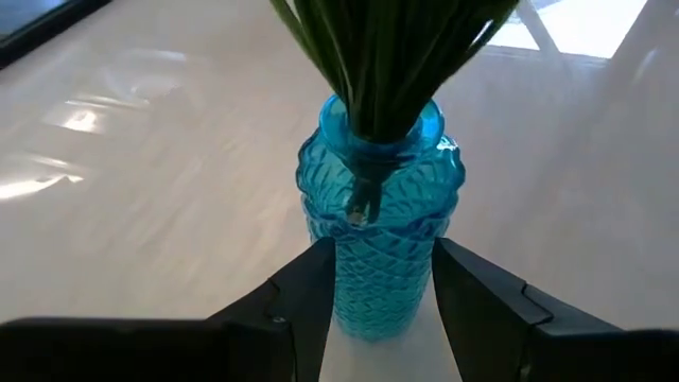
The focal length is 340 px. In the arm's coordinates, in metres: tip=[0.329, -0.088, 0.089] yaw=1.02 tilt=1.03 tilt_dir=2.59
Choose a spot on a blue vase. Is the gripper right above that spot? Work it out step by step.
Blue vase: pixel (385, 244)
Going straight down, the gripper lands at: (374, 254)
Error right in the image ≈ 0.003 m
Error up in the image ≈ -0.002 m
Image right, in the arm's axes = (cos(yaw), sin(yaw)) = (cos(1.02), sin(1.02)) = (0.523, 0.852)
Image up, in the arm's axes = (-sin(yaw), cos(yaw)) = (-0.852, 0.523)
Move = error right * image right + error up * image up = 0.003 * (0.523, 0.852) + (-0.002) * (-0.852, 0.523) = (0.003, 0.002) m
Target = tip + move = (0.329, -0.088) + (0.003, 0.002) = (0.332, -0.086) m
Distance to move = sqrt(0.003^2 + 0.002^2) = 0.004 m
Lined up (within 0.02 m)? 0.004 < 0.02, so yes
